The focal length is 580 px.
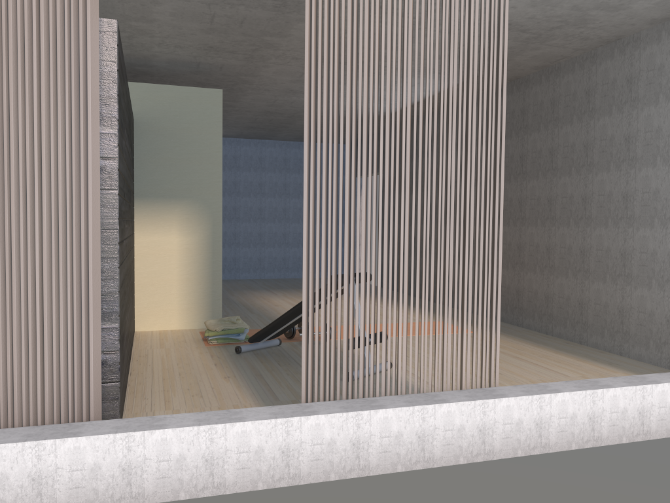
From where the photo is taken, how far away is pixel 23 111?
239 centimetres

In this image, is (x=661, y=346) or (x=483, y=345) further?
(x=661, y=346)

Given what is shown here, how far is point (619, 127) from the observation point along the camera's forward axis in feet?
16.7

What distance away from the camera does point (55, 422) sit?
2481mm

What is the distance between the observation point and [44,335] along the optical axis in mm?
2457

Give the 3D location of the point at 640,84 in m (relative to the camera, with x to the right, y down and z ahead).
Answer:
(2.56, -1.40, 4.87)

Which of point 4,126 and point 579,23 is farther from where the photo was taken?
point 579,23

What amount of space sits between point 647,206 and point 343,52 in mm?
3304

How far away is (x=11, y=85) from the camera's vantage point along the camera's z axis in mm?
2370

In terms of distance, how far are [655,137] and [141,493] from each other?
456 centimetres

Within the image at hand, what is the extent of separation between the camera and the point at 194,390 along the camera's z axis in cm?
388

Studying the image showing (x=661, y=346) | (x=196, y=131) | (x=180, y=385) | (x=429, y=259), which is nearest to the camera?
(x=180, y=385)

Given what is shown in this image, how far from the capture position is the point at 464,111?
3001mm

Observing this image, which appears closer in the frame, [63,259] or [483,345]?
[63,259]

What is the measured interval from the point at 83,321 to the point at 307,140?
1287 millimetres

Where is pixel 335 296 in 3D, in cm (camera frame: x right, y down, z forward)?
(0, 22, 286)

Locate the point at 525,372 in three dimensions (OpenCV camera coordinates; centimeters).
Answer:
(146, 93, 445)

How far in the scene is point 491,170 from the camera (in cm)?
307

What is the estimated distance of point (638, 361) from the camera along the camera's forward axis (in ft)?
16.0

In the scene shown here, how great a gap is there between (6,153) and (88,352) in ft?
2.94

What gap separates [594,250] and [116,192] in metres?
4.28

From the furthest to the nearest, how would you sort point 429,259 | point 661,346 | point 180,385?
point 429,259 → point 661,346 → point 180,385

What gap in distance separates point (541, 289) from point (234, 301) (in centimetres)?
420
